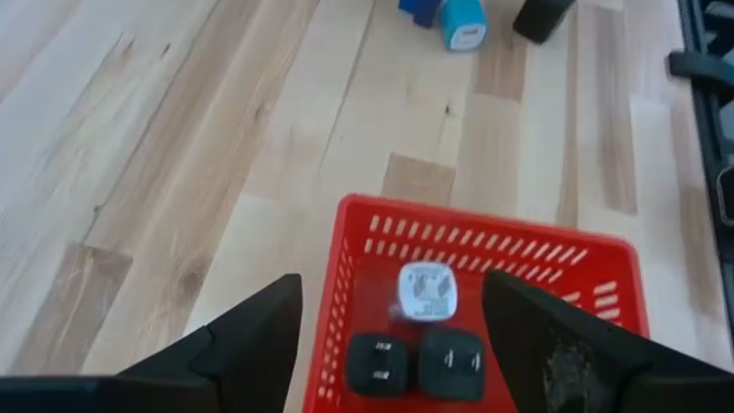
> Is the white charger at 424,291 more remote from the camera than pixel 724,4?
nope
> I need to know which of the red tray at 586,256 and pixel 358,362 is farther from the camera.
red tray at 586,256
> Can you tell me whether pixel 440,379 or pixel 136,162 is closer to the camera?
pixel 440,379
> What is the distance between the camera and pixel 630,94 in mm? Number only.
338
> Work out how far pixel 21,61 is from the camera's viewpoint. In mm, please. Number only.
288
